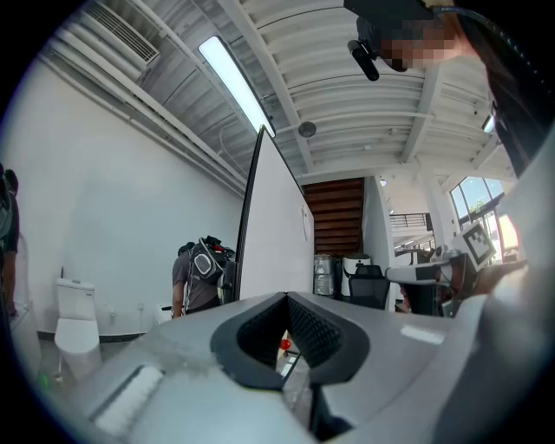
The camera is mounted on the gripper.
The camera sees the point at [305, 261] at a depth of 41.0 inches.
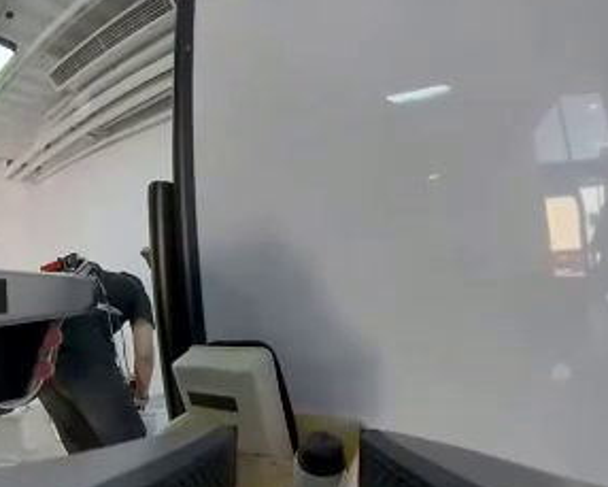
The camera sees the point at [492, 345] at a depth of 6.3 inches.
